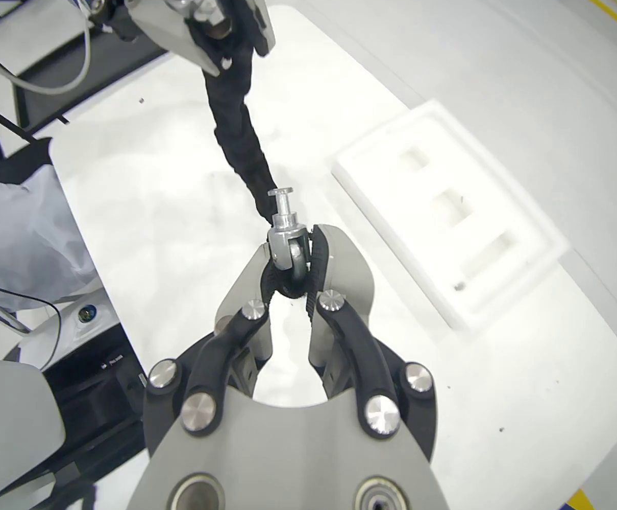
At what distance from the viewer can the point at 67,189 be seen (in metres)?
0.403

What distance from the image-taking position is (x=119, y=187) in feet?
1.326

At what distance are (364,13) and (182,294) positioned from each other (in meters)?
1.818

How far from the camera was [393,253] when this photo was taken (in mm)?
378

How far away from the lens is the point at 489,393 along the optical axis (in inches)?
13.38

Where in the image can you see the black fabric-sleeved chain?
(242, 132)

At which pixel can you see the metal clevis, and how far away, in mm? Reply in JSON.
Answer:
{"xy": [287, 240], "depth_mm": 112}

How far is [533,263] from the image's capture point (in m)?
0.342

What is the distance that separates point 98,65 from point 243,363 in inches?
47.53

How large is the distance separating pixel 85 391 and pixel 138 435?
182mm

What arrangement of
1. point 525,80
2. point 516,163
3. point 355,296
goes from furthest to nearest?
point 525,80, point 516,163, point 355,296

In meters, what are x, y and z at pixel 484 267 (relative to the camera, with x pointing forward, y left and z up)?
(0.347, -0.250, -0.017)

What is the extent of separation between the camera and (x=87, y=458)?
527 mm

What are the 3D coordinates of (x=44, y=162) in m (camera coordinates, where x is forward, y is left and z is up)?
(0.571, 0.717, 0.248)

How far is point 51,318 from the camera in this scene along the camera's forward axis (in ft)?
1.927

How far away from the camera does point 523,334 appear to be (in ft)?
1.168

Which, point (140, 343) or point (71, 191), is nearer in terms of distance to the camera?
point (140, 343)

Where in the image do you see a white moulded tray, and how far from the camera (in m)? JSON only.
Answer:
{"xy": [378, 147], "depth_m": 0.382}

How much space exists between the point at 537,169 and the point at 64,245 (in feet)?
5.615

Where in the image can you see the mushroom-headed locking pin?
(280, 204)

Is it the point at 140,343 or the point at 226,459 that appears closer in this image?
the point at 226,459
